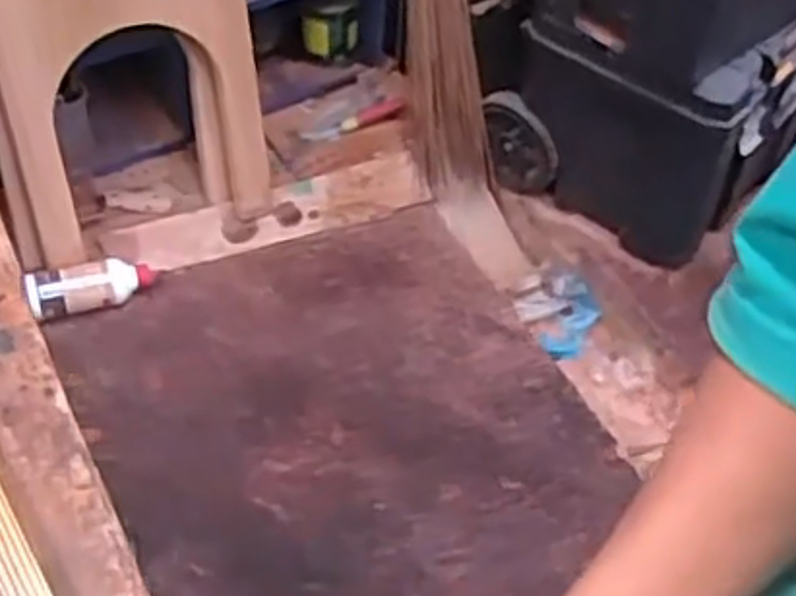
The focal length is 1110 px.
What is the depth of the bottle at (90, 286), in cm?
169.2
